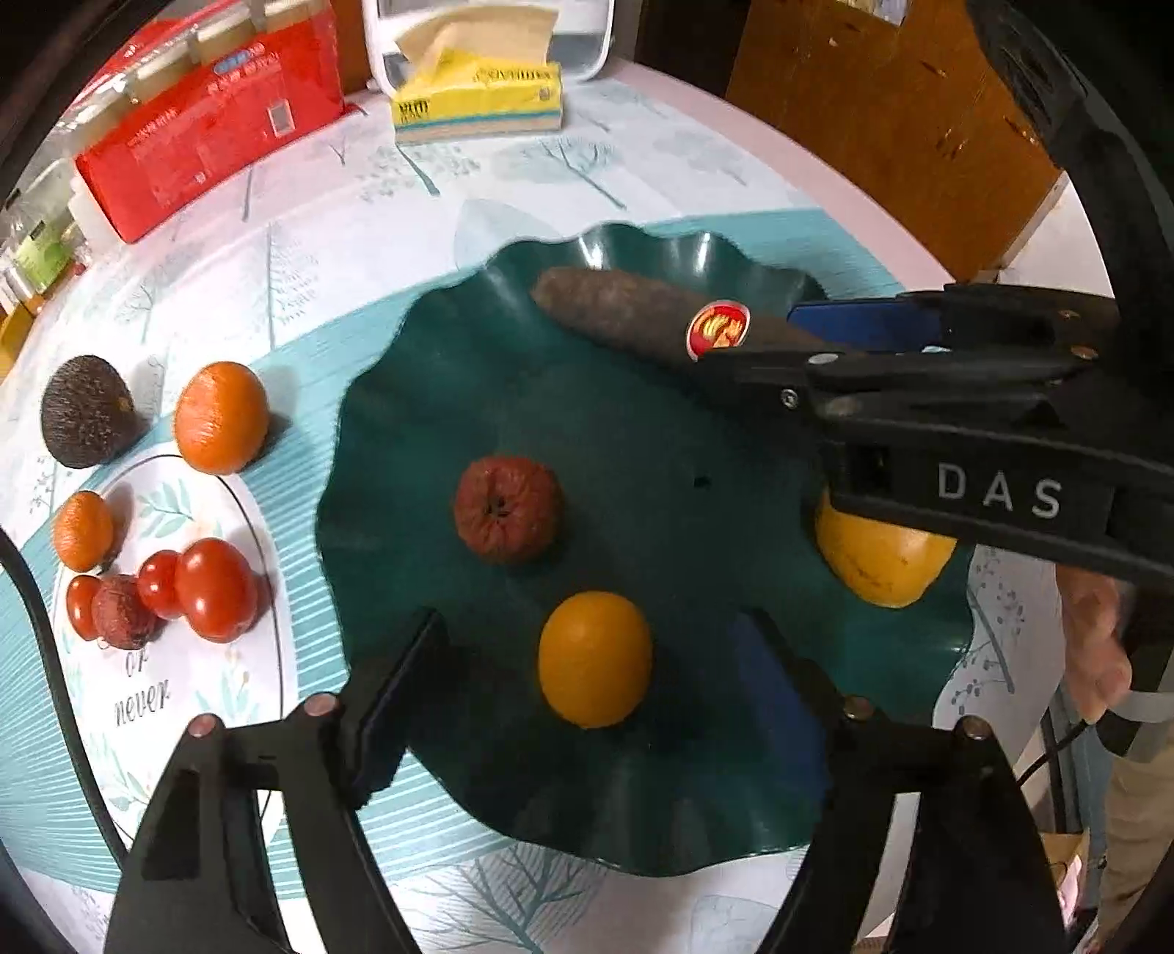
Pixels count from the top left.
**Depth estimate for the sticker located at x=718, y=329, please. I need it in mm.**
Approximately 139 millimetres.

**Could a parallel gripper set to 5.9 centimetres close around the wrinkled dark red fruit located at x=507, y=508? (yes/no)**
yes

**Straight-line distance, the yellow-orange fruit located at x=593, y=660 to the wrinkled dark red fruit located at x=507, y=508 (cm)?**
Straight line: 4.6 centimetres.

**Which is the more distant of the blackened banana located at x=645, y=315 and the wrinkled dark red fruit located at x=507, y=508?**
The blackened banana, by depth.

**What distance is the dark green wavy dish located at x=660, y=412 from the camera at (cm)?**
16.4 centimetres, roughly.

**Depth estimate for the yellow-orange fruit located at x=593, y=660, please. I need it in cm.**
About 9.6 centimetres.

